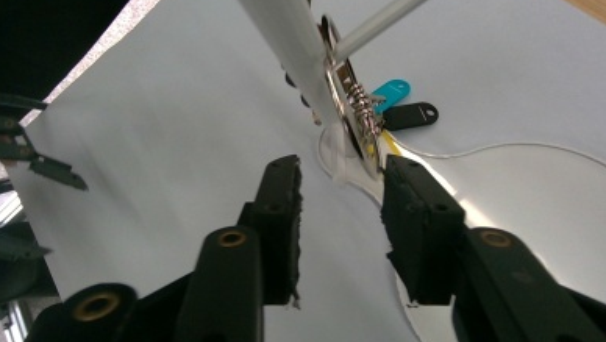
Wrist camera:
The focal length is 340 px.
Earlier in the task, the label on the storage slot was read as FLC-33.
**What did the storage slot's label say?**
It said FLC-33.

**How far does the camera sit from the teal tag near (392,91) (millimetres)?**
Around 275 mm.

**Does pixel (202,149) fall at a range of less than 400 mm from the camera? Write 1 for yes and 0 for no.**
1

**Say the depth of pixel (530,89). Report lengths in millimetres.**
Around 246 mm.

**Has the black tag near (411,116) got more than 500 mm of space between it and the camera? Write 1 for yes and 0 for no.**
0

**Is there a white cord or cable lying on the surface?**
Yes, a thin white cord curves across the surface.

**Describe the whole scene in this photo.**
A black two-fingered gripper reaches over a pale gray surface toward a white post with a side arm. Shiny metal rings and keys hang by the post, along with a teal tag and a black tag. A thin white cord curves across the surface, and more dark mechanical parts show at the left edge.

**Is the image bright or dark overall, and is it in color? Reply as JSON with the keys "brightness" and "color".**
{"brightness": "bright", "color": true}

